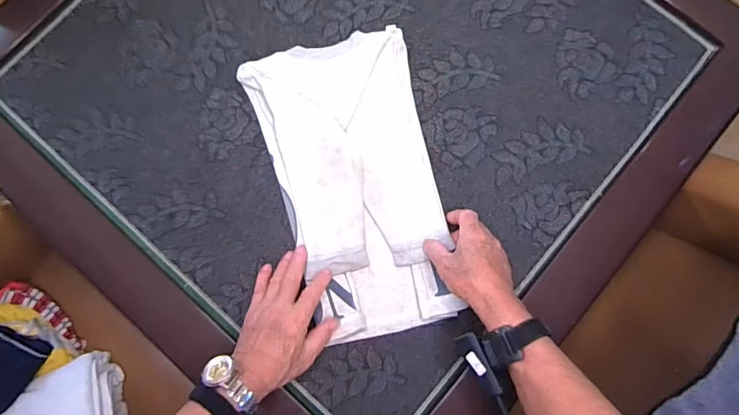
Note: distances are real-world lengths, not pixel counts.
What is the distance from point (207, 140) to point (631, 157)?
0.614m

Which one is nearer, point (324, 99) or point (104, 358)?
point (324, 99)

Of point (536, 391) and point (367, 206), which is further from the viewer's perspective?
point (367, 206)

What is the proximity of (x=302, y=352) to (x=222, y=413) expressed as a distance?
0.111m

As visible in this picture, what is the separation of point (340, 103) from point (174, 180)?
0.265m

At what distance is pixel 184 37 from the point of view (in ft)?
2.142

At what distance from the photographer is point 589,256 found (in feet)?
2.166

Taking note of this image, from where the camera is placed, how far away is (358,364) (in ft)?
2.030

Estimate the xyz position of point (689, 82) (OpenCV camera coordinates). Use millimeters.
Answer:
(472, -188, 703)

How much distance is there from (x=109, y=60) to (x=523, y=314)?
0.665 m

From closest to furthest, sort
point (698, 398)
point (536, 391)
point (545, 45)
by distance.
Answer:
point (536, 391)
point (698, 398)
point (545, 45)

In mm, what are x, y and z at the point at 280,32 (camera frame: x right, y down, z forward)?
(-138, -270, 668)

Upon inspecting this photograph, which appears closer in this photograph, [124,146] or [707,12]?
[124,146]

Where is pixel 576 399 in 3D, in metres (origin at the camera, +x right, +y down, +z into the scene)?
(0.185, 0.172, 0.434)

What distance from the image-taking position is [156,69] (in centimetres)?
64.4

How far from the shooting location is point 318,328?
56.8 cm

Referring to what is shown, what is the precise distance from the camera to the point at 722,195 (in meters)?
0.783

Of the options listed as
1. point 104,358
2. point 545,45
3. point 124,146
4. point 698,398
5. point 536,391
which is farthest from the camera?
point 104,358

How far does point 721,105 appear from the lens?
696mm

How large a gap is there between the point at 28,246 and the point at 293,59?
2.077 ft

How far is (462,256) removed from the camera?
1.789 feet

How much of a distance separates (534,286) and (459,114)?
0.265 metres

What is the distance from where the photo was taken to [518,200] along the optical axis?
664 millimetres
